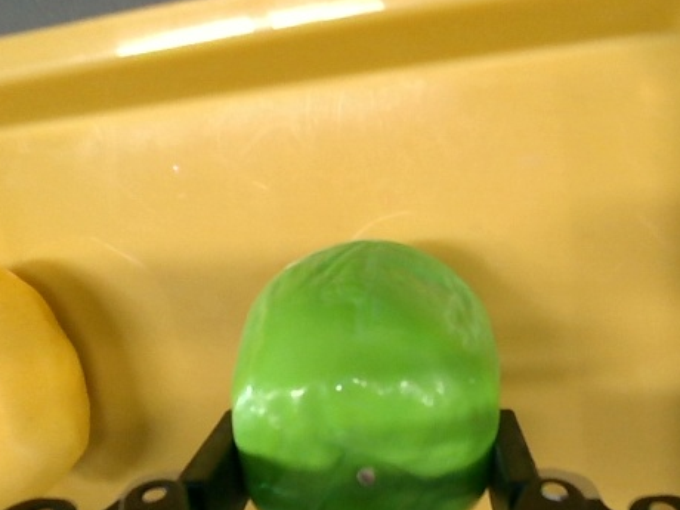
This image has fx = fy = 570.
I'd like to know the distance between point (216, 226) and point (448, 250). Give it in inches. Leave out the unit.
3.4
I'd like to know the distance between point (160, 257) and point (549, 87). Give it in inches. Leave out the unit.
6.1
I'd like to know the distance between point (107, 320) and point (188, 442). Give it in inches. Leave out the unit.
2.4
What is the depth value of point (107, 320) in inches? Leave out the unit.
9.6
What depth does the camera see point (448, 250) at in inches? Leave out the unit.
7.5
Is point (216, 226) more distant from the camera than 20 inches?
No.
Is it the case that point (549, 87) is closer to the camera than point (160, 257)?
Yes.
